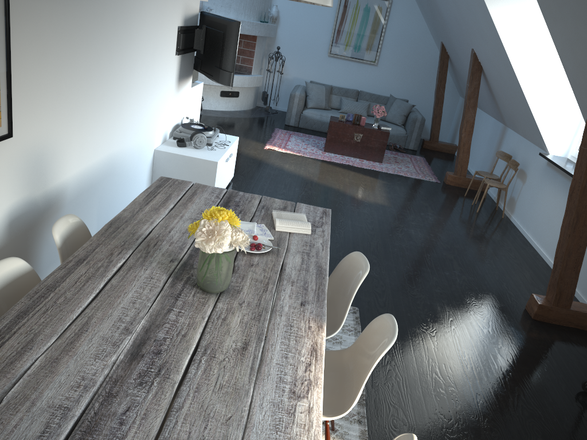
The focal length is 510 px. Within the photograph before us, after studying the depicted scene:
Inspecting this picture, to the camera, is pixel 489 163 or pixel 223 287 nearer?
pixel 223 287

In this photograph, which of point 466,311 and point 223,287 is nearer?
point 223,287

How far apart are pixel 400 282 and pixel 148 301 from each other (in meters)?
2.71

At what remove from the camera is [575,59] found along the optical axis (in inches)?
146

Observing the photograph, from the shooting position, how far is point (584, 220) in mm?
3746

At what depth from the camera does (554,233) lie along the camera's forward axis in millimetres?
5251

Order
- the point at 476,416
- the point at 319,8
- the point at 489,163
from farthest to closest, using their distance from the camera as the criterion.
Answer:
the point at 319,8 > the point at 489,163 > the point at 476,416

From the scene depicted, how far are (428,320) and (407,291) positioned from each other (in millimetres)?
399

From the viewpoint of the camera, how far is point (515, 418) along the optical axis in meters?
2.93

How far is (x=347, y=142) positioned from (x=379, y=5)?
334 centimetres

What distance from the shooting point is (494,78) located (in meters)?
6.45

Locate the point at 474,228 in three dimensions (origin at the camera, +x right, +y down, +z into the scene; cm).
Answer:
(208, 10, 583)

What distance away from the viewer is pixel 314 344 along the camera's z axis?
1.92 meters

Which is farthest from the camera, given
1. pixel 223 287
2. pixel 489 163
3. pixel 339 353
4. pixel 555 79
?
pixel 489 163

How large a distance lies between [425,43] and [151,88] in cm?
684

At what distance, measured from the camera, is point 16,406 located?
141 centimetres

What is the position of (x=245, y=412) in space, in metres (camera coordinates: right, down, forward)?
(-0.15, 0.58, 1.55)

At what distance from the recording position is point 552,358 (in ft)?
11.8

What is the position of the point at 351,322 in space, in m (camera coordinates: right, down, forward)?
(0.41, 0.72, 3.54)

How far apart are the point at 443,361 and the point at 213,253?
2007 mm

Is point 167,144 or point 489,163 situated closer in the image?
point 167,144

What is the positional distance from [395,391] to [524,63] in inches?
159

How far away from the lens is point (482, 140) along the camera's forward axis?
806 cm
